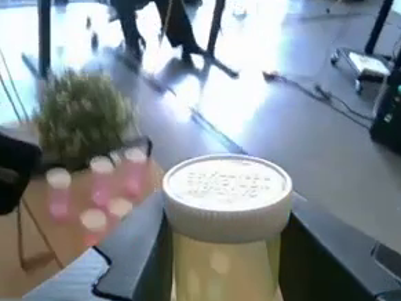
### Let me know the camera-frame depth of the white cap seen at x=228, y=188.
0.09 metres.

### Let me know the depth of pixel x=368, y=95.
3.43 metres.

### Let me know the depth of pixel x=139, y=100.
2.85 metres.

